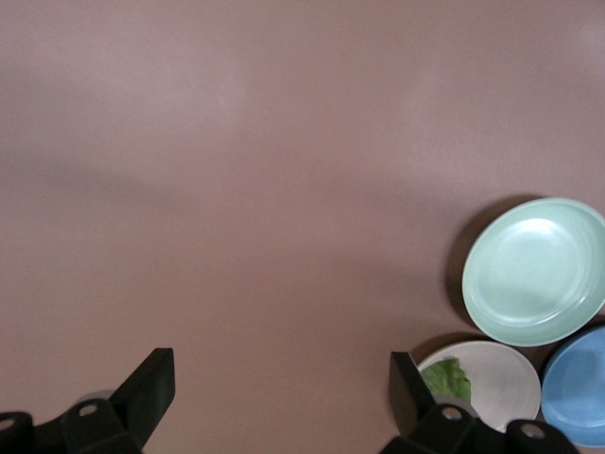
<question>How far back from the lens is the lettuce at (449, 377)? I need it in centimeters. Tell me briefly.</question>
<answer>Its depth is about 50.2 centimetres.</answer>
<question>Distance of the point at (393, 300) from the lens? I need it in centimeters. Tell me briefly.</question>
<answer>Around 49.0 centimetres.</answer>
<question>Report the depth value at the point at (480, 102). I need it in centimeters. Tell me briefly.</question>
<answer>About 42.9 centimetres from the camera.</answer>
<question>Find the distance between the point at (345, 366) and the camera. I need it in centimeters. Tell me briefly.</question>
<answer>Roughly 51.3 centimetres.</answer>
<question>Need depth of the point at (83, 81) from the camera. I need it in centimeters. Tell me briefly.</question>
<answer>Approximately 41.2 centimetres.</answer>
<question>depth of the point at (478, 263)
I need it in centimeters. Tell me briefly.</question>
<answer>I'd estimate 46.8 centimetres.</answer>
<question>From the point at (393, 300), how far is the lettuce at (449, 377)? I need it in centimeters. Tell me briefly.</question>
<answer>It comes to 13.6 centimetres.</answer>
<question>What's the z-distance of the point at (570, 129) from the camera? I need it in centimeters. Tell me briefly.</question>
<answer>Depth: 44.0 centimetres.</answer>
